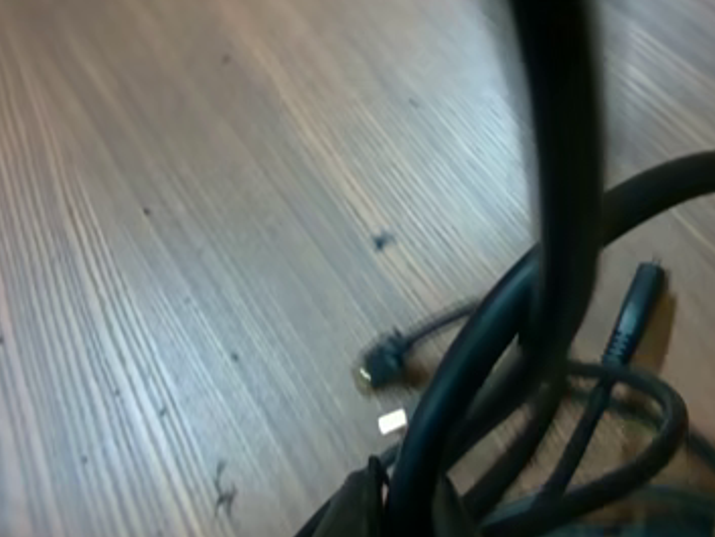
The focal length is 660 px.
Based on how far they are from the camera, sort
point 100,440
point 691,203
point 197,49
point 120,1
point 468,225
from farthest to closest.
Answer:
point 120,1, point 197,49, point 100,440, point 468,225, point 691,203

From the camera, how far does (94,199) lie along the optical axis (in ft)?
1.245

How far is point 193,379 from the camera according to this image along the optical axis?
0.318 m

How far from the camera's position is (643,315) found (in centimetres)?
22.7

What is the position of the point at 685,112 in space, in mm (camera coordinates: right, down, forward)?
(123, -59, 237)

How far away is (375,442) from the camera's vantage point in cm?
26.7

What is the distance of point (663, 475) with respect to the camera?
215 millimetres

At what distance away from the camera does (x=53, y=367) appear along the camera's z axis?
0.365 m

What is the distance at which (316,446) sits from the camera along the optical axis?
0.916 feet

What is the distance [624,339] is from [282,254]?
0.513 ft

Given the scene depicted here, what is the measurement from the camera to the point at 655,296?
0.227m

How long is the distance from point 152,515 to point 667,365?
235 mm

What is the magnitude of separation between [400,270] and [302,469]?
0.306 ft

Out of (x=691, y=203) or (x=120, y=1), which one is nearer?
(x=691, y=203)

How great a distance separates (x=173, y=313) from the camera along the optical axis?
33.3 cm

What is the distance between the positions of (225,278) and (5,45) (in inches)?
10.65

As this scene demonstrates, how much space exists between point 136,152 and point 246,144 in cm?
7.6

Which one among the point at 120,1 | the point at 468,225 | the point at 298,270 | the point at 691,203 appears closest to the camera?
the point at 691,203

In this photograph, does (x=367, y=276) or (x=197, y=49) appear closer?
(x=367, y=276)

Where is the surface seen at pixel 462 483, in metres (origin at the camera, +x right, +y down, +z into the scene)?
(0.040, 0.081, 0.245)

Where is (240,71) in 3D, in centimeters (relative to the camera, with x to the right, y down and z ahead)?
(-6.1, -10.3, 34.9)

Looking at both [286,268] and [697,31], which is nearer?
[697,31]

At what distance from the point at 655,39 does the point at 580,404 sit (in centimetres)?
14.4
